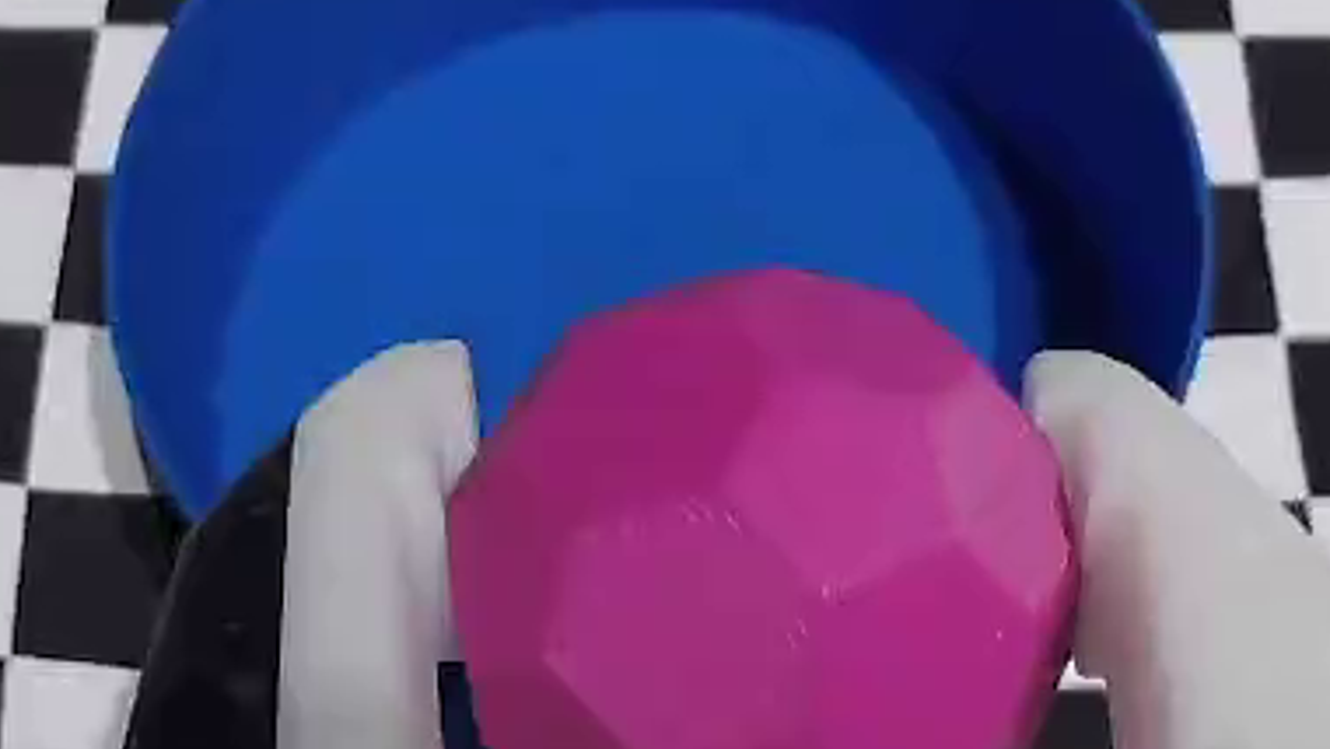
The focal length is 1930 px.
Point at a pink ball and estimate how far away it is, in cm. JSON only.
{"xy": [761, 540], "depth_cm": 9.2}
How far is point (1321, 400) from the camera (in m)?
0.208
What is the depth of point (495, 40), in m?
0.224
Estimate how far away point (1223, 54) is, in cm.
23.2
